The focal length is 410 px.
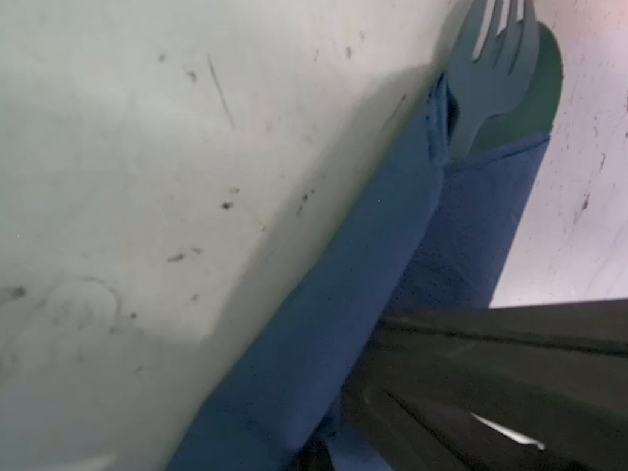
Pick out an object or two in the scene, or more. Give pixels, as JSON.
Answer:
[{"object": "paper napkin", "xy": [333, 307]}]

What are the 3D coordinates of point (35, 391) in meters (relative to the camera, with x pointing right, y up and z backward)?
(-0.043, -0.023, -0.062)

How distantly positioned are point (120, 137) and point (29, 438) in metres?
0.047

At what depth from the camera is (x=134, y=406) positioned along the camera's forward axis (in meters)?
0.074

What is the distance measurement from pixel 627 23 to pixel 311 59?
0.293 m

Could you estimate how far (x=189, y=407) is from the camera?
0.082 meters

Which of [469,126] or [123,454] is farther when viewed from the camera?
[469,126]

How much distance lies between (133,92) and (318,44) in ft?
0.140

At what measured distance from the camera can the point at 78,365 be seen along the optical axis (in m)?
0.066

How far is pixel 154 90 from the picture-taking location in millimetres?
68

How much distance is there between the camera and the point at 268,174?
8.6 centimetres

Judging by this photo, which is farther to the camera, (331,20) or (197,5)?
(331,20)

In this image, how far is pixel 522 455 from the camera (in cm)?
10.6

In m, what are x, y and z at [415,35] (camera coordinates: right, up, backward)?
(0.028, 0.051, -0.113)

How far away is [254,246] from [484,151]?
0.076 meters

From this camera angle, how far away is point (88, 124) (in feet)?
0.203

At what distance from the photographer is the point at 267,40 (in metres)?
0.081

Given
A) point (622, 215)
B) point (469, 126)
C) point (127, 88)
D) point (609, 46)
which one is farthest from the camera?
point (622, 215)
